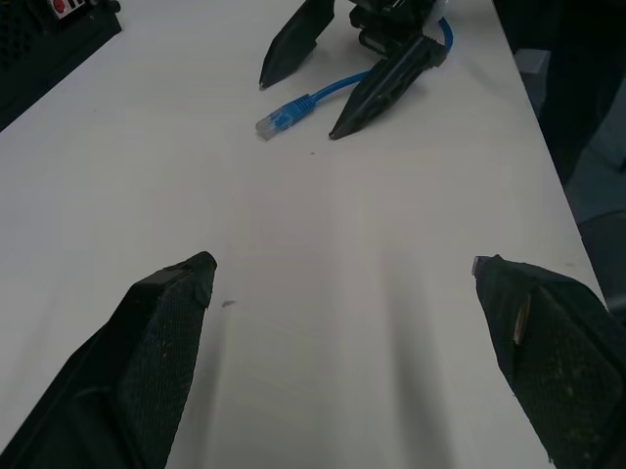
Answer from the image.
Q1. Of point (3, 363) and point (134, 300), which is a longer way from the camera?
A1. point (3, 363)

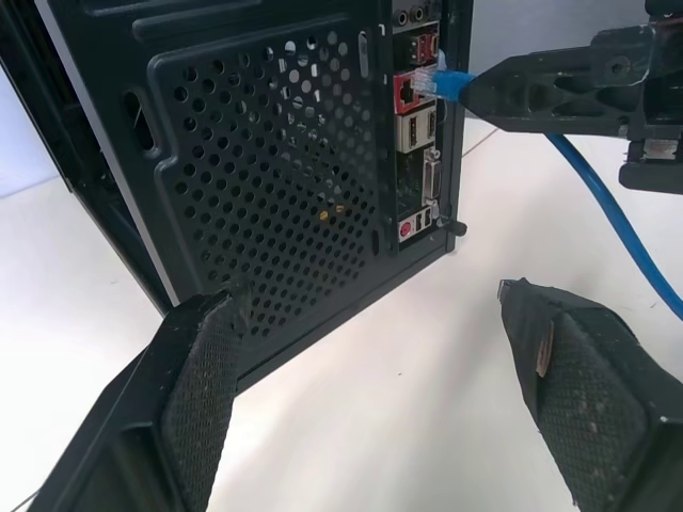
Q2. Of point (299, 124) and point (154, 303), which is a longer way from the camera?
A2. point (154, 303)

